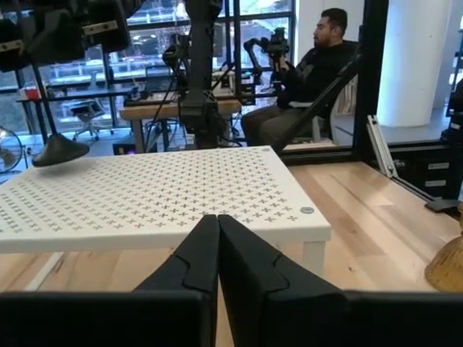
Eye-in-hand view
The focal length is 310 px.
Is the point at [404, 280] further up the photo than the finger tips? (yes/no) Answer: no
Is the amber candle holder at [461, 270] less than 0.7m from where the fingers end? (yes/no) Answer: yes
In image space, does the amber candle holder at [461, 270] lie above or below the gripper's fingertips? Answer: below
